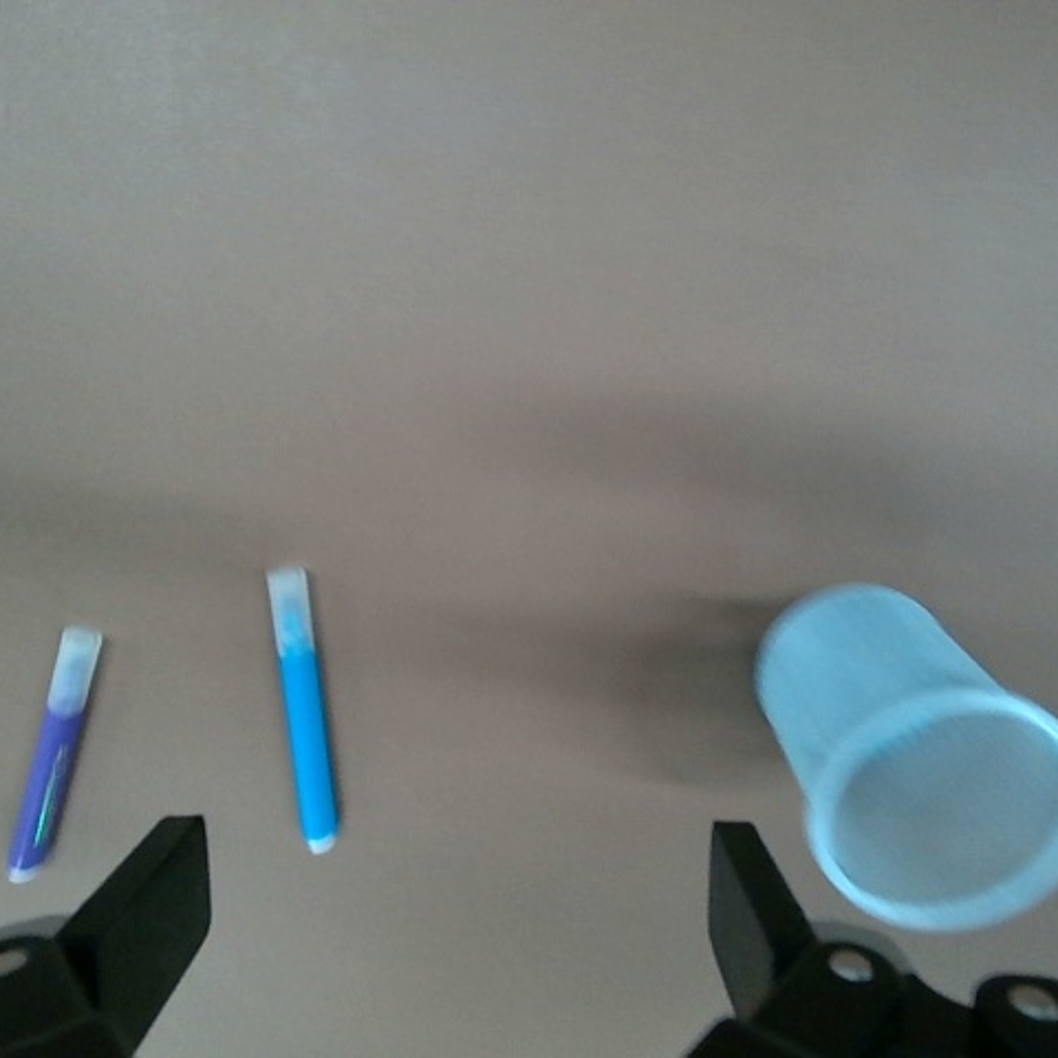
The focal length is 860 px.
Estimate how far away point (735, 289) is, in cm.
31.8
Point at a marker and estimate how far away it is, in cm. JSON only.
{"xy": [71, 677], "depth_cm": 36.4}
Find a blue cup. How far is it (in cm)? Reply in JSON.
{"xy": [948, 792], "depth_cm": 33.0}
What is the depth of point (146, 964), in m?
0.125
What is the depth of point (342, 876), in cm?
40.3
